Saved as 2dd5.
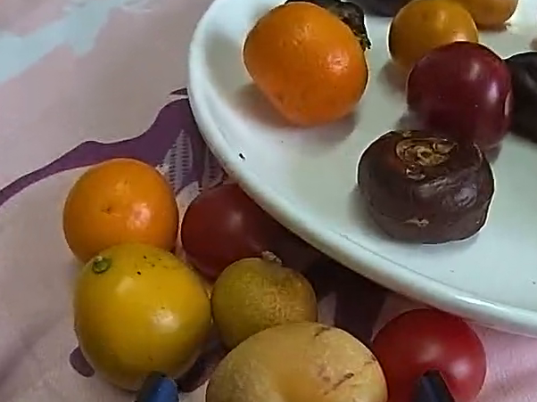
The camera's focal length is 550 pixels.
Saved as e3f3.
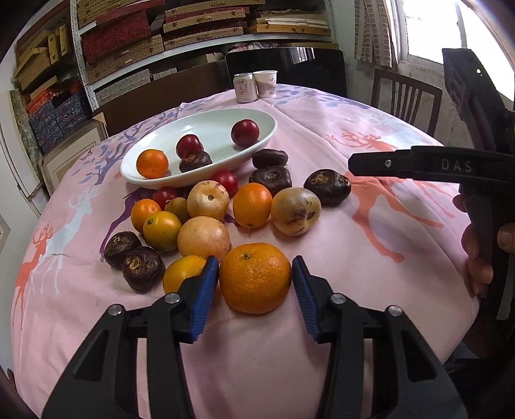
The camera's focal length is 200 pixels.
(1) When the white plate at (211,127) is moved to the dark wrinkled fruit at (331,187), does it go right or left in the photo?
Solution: right
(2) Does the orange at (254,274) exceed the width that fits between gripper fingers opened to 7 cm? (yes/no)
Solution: no
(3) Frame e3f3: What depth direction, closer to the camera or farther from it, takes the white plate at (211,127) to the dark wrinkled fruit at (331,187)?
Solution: closer
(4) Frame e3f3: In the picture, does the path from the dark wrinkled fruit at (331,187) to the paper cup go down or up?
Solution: up
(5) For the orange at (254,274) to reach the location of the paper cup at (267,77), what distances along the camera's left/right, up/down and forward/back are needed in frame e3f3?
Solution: right: 3.6 cm, up: 42.0 cm, forward: 37.2 cm
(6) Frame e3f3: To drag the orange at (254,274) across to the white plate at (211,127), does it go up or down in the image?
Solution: up
